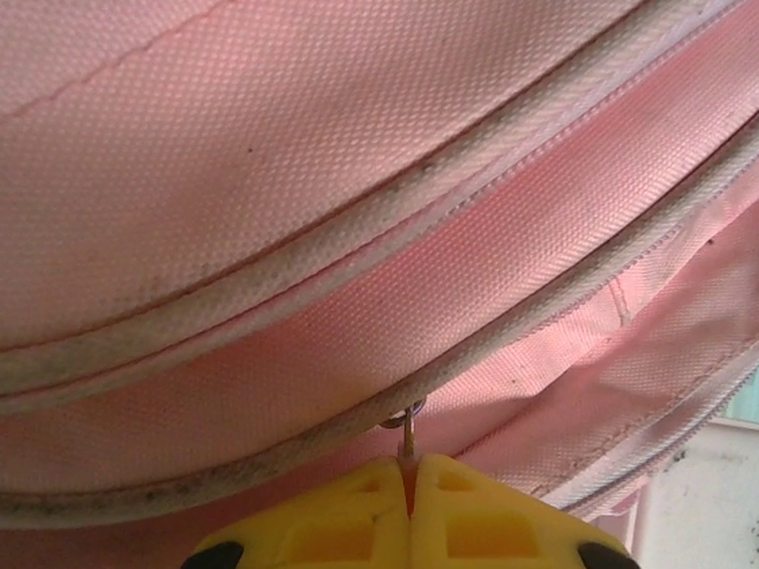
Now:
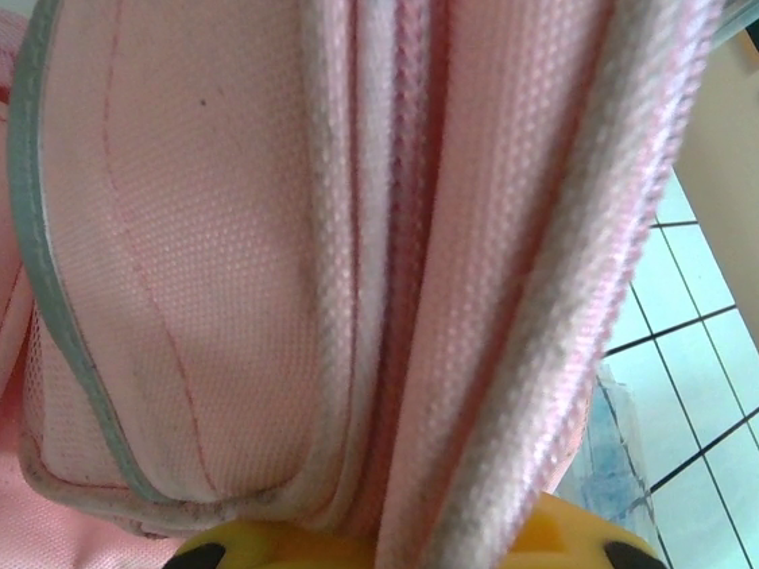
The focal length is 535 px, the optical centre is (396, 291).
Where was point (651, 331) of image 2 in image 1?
out of view
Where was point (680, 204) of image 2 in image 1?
out of view
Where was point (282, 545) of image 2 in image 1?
on the gripper
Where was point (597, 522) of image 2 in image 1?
on the gripper
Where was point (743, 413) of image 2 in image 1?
out of view
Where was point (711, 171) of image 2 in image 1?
out of view
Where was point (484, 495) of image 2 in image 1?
moved
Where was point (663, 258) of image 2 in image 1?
out of view
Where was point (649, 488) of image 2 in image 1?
out of view
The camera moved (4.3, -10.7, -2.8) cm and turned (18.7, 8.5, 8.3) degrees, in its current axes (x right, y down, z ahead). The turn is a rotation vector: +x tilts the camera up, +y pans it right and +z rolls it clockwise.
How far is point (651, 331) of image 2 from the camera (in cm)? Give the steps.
In image 1: out of view, so can't triangulate
Depth by eye ≈ 45.7 cm
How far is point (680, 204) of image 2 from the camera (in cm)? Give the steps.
In image 1: out of view, so can't triangulate
Depth by eye ≈ 58.5 cm
